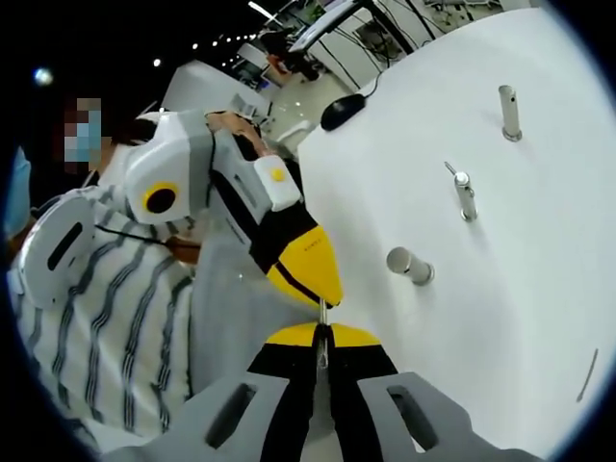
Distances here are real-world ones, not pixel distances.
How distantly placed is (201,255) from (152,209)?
154mm

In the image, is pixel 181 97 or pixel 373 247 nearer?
pixel 373 247

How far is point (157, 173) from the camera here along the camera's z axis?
0.287ft

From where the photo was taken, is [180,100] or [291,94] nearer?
[180,100]

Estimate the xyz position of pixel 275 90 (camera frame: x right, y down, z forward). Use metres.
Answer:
(-1.117, -3.855, 4.365)

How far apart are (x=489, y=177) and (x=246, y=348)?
34.7cm

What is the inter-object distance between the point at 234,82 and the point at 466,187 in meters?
4.734

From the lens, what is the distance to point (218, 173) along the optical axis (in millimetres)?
128

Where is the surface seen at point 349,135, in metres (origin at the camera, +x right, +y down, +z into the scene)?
(0.059, -0.184, 0.339)

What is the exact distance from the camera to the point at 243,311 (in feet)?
0.812

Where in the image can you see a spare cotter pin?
(586, 376)

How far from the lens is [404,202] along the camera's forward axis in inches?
8.71

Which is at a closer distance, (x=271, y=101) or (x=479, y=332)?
(x=479, y=332)

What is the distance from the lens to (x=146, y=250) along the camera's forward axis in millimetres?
221

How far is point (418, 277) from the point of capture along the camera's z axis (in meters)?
0.160

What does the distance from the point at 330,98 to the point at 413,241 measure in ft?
8.791

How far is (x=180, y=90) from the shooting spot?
234.7cm

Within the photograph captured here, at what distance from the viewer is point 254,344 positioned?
231 millimetres
